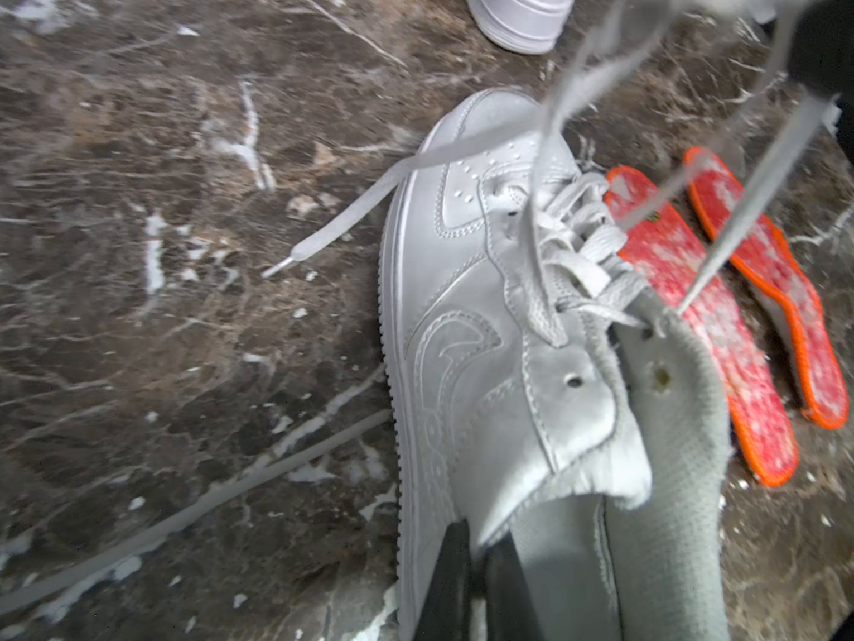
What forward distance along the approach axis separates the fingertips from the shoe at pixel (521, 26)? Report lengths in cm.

roughly 28.8 centimeters

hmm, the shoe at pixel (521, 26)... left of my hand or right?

right

